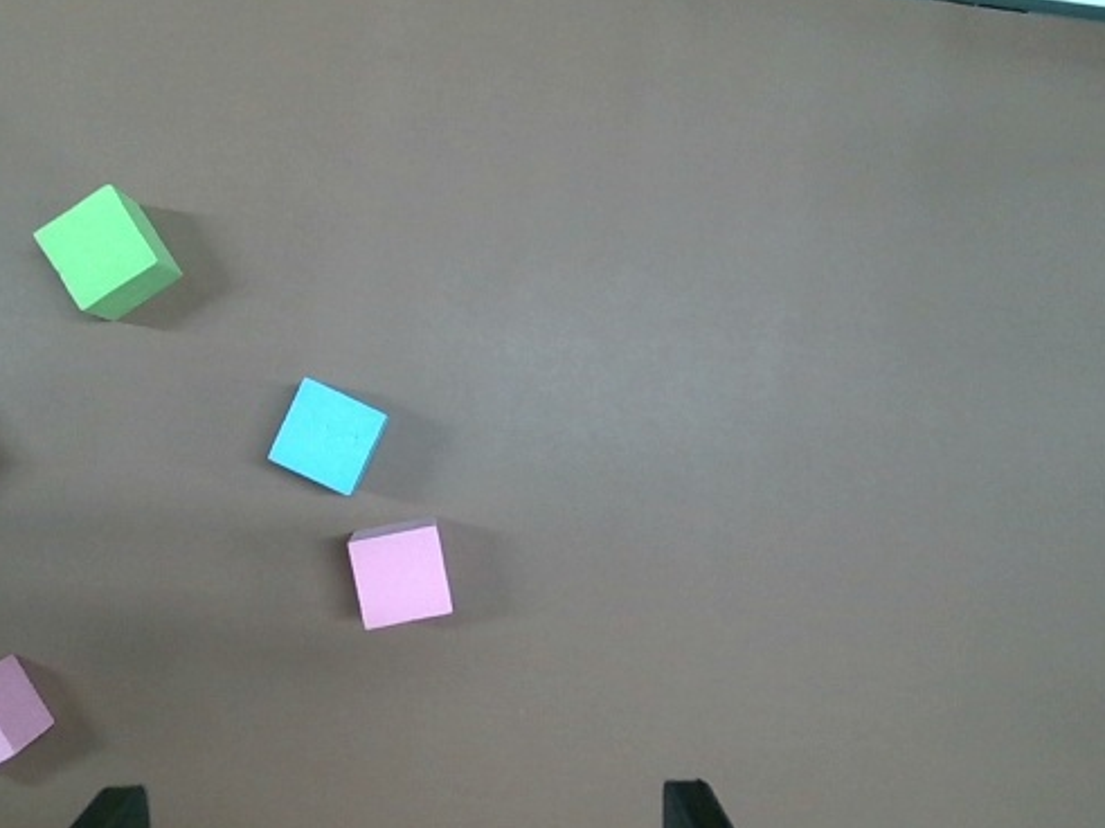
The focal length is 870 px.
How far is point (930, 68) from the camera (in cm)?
62.7
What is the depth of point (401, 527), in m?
0.60
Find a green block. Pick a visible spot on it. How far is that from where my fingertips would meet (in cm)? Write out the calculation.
Where the fingertips would meet: at (409, 793), depth ≈ 16.4 cm
Green block: at (113, 264), depth ≈ 55.7 cm
Ahead = object depth − fingertip depth = 55.7 − 16.4 = 39.3 cm
Right of the fingertips ≈ -21.6 cm
Down from the fingertips ≈ -19.6 cm
Distance = √(ahead² + right² + down²) = √(39.3² + (-21.6)² + (-19.6)²) = 48.9 cm
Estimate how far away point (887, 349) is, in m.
0.64
